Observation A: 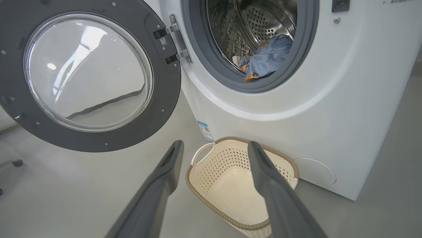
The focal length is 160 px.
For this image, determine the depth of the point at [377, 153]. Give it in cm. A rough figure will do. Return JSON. {"result_cm": 28}
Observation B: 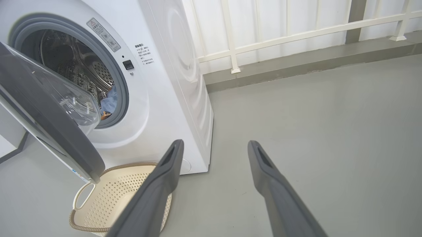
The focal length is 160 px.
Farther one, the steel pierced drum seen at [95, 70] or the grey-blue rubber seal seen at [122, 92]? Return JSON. {"result": "steel pierced drum"}
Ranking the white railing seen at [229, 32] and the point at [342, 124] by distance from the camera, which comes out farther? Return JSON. {"result": "white railing seen at [229, 32]"}
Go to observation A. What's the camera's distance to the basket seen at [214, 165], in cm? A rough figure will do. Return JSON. {"result_cm": 57}
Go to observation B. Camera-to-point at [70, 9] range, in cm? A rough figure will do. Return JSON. {"result_cm": 33}
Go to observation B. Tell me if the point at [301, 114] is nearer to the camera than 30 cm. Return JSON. {"result": false}
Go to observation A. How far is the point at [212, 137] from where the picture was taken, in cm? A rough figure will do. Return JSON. {"result_cm": 71}
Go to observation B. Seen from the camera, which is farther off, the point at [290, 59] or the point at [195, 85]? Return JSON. {"result": "point at [290, 59]"}
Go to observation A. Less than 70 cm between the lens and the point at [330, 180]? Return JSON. {"result": true}
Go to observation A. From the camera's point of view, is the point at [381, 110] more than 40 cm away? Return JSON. {"result": false}
